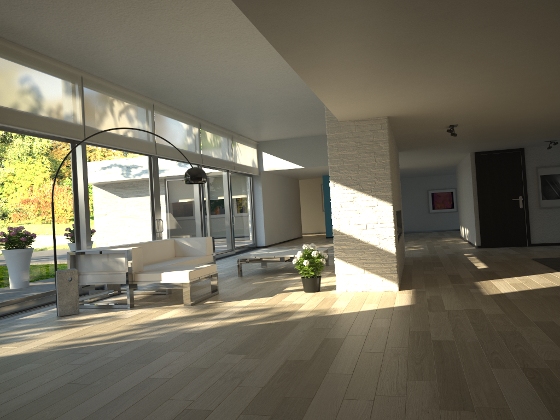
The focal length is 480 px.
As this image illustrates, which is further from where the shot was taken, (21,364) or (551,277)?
(551,277)

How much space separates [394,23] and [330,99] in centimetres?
174

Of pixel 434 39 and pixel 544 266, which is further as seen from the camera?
pixel 544 266

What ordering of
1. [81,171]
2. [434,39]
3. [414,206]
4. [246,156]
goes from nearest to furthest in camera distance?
[434,39]
[81,171]
[246,156]
[414,206]

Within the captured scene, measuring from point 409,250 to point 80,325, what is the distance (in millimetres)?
7324

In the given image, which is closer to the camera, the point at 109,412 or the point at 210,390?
the point at 109,412

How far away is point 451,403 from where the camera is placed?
226 cm

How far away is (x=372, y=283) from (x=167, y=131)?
200 inches

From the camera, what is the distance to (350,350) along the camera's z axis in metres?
3.21

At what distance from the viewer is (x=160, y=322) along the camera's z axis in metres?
4.48

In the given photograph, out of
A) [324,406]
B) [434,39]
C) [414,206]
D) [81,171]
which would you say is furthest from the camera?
[414,206]

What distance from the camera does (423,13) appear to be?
8.52 feet

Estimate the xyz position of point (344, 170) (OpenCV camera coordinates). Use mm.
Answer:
(742, -376, 5551)

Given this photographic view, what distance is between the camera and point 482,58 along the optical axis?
3470 millimetres

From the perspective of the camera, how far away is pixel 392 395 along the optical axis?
7.87 feet

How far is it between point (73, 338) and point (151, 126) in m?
4.92

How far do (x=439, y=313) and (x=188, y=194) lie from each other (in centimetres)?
645

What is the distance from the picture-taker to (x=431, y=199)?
17.0 meters

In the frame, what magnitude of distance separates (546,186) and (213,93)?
6643 mm

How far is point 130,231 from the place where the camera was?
7.61 metres

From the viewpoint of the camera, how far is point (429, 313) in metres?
4.17

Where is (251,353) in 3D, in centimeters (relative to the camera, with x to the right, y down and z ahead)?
(-19, 101, 328)

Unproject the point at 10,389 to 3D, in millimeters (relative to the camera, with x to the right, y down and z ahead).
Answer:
(-1583, 1090, 2851)
